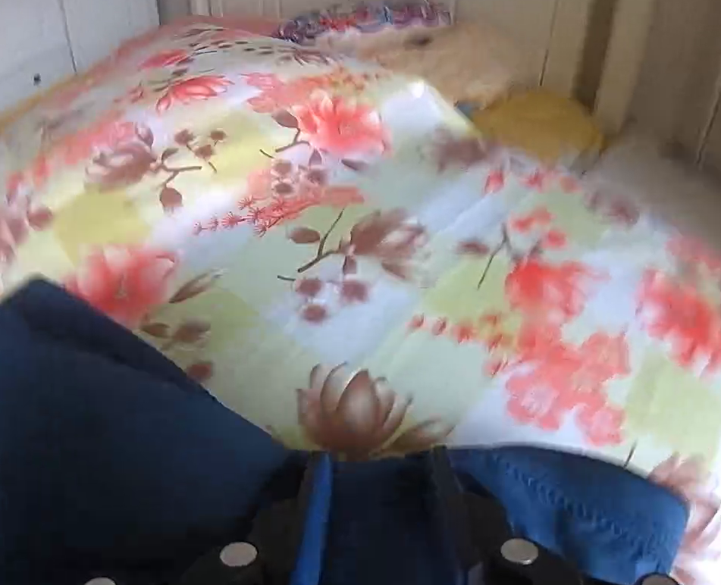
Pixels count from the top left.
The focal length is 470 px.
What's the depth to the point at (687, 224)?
The depth at the point at (687, 224) is 57.2 centimeters.
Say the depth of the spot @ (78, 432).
By my estimate, the spot @ (78, 432) is 12.3 centimeters from the camera.
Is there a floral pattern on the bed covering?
Yes, the bed covering has a floral pattern.
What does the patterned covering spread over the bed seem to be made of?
Fabric
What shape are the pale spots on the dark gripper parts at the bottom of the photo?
They look round or oval.
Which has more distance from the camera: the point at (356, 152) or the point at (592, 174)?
Of the point at (592, 174) and the point at (356, 152), the more distant from the viewpoint is the point at (592, 174).
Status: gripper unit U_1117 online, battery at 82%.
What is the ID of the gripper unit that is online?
U_1117
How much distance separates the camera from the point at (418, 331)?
The distance between the lens and the point at (418, 331) is 22.7 centimeters.
